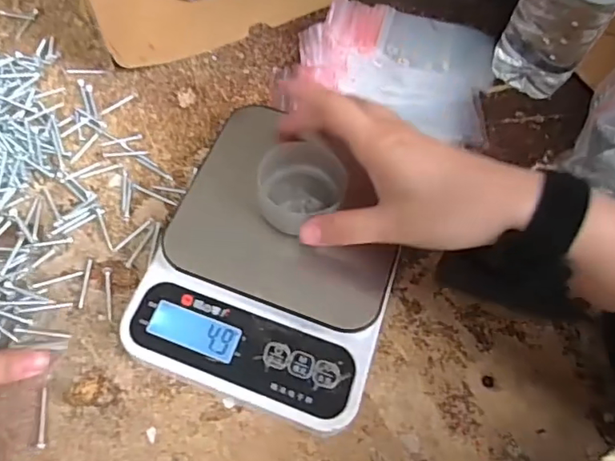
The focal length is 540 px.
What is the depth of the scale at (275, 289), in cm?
34.2
